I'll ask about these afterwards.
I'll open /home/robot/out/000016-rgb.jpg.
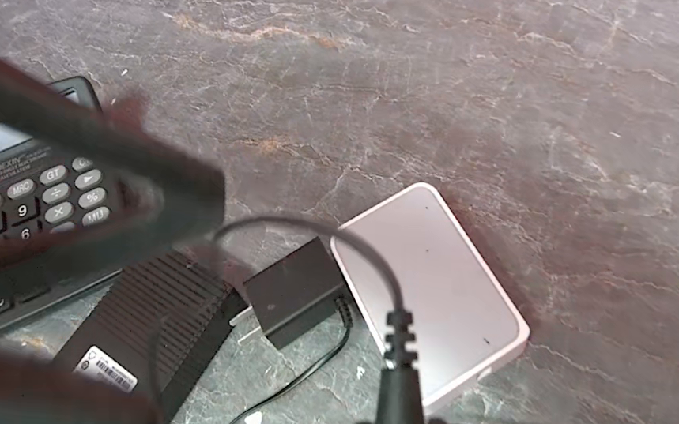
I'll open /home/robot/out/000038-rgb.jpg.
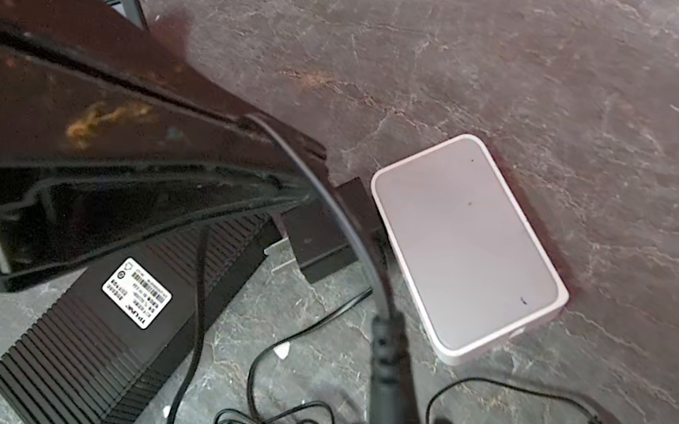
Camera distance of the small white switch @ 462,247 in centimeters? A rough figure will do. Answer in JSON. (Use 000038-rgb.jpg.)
{"answer_cm": 28}

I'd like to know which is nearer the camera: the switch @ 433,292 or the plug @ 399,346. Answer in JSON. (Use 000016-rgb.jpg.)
{"answer": "plug"}

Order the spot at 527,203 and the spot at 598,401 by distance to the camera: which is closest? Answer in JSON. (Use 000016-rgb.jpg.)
{"answer": "spot at 598,401"}

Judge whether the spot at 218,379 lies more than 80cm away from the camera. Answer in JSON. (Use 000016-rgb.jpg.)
{"answer": false}

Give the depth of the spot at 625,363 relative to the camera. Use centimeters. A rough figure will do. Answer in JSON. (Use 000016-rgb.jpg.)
{"answer_cm": 27}

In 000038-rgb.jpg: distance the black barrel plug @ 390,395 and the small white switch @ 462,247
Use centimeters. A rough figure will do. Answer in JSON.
{"answer_cm": 19}

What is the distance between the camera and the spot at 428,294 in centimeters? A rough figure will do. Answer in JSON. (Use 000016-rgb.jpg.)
{"answer_cm": 28}

